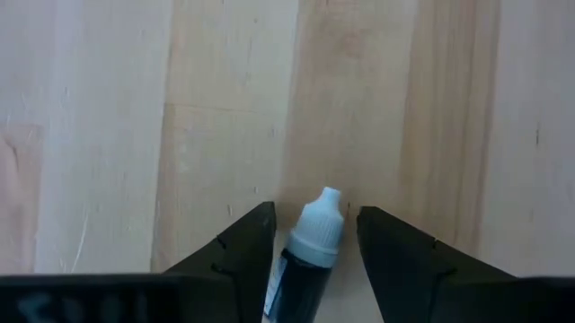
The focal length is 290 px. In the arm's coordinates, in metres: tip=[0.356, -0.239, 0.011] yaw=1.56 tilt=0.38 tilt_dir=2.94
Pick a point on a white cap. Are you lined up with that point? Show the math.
White cap: at (316, 232)
Where the gripper would land: (316, 216)
Gap right in the picture ≈ -0.002 m
Gap up in the picture ≈ -0.004 m
Picture right, in the arm's axes = (cos(yaw), sin(yaw)) = (cos(1.56), sin(1.56)) = (0.011, 1.000)
Picture up, in the arm's axes = (-sin(yaw), cos(yaw)) = (-1.000, 0.011)
Move = gap right · picture right + gap up · picture up = -0.002 · (0.011, 1.000) + (-0.004) · (-1.000, 0.011) = (0.004, -0.002) m
New position = tip + move = (0.356, -0.239) + (0.004, -0.002) = (0.360, -0.241) m
Length of the move = √(0.004² + (-0.002)²) = 0.004 m
Lined up (within 0.02 m)? 0.004 < 0.02, so yes
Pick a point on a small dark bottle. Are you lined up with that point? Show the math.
Small dark bottle: at (306, 261)
Where the gripper would land: (316, 216)
Gap right in the picture ≈ -0.005 m
Gap up in the picture ≈ -0.014 m
Picture right, in the arm's axes = (cos(yaw), sin(yaw)) = (cos(1.56), sin(1.56)) = (0.011, 1.000)
Picture up, in the arm's axes = (-sin(yaw), cos(yaw)) = (-1.000, 0.011)
Move = gap right · picture right + gap up · picture up = -0.005 · (0.011, 1.000) + (-0.014) · (-1.000, 0.011) = (0.014, -0.005) m
New position = tip + move = (0.356, -0.239) + (0.014, -0.005) = (0.370, -0.244) m
Length of the move = √(0.014² + (-0.005)²) = 0.015 m
Lined up (within 0.02 m)? 0.015 < 0.02, so yes
